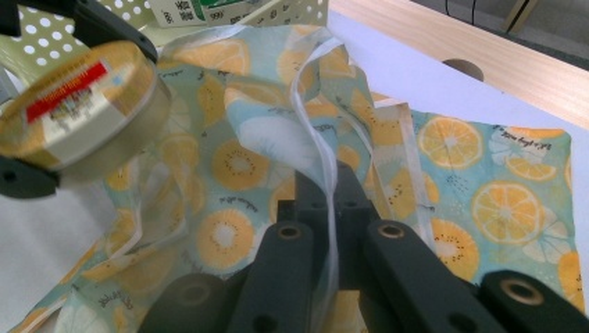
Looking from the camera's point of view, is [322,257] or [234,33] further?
[234,33]

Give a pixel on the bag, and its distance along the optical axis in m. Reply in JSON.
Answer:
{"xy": [486, 193], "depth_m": 0.237}

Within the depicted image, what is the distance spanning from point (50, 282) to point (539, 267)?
35.9 cm

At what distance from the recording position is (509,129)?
26.2cm

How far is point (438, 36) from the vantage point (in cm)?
36.7

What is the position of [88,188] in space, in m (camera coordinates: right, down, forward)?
(-0.185, 0.020, 0.270)

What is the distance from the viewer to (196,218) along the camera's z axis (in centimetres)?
22.0

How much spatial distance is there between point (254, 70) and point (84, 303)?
0.20 metres

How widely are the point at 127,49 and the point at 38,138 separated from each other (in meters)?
0.05

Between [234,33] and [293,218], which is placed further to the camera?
[234,33]

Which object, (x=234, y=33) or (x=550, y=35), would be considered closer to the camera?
(x=234, y=33)

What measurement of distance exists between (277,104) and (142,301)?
0.18 metres

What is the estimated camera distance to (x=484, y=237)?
0.22 m

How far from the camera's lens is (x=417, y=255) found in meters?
0.06

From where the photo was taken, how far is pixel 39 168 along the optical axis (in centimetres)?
10.8

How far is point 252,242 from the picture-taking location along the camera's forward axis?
21.5 centimetres

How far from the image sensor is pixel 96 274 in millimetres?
213

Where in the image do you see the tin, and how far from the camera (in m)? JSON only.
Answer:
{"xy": [77, 104], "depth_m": 0.115}

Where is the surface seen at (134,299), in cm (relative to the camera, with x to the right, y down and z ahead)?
(-11.3, 9.4, 21.1)
